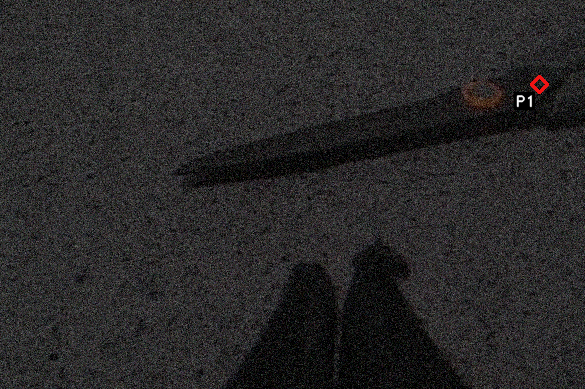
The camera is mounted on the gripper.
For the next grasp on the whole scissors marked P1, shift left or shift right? Right.
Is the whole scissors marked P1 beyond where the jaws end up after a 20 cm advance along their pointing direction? No.
